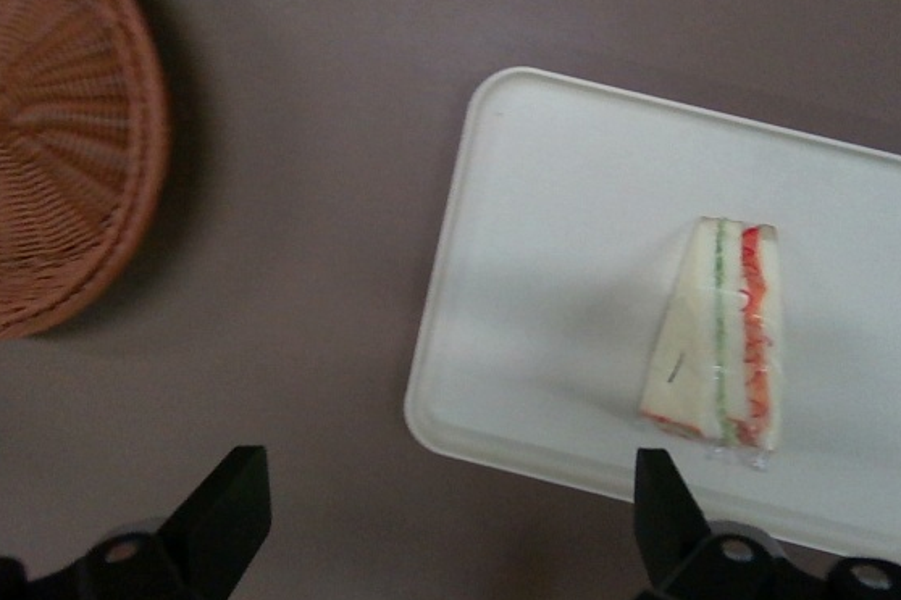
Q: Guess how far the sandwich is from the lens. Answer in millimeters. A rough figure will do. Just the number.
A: 367
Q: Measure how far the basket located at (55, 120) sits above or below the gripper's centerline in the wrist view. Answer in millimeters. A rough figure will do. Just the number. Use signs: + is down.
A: -99
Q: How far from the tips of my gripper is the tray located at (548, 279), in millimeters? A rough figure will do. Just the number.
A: 258
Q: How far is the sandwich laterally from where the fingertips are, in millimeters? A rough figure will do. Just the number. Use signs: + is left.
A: -139
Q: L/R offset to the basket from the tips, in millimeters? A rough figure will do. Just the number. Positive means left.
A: +282
